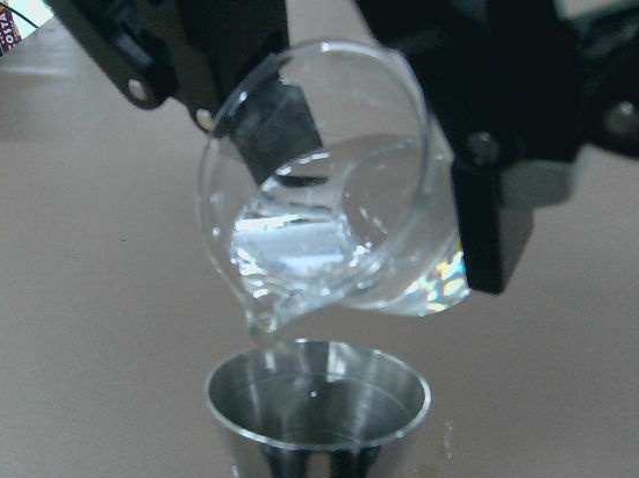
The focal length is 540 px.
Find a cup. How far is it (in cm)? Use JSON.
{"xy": [317, 417], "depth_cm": 12.9}
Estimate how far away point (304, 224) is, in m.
0.119
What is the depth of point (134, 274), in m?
0.425
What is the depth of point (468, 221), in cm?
9.9
